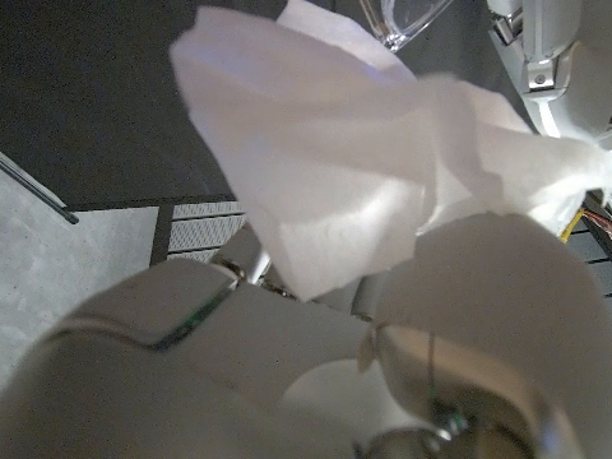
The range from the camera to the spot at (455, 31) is 52 centimetres.
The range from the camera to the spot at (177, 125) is 68 centimetres.
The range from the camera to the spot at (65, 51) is 57 centimetres.
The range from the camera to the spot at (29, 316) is 91 centimetres.
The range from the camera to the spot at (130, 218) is 146 centimetres.
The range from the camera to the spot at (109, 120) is 68 centimetres.
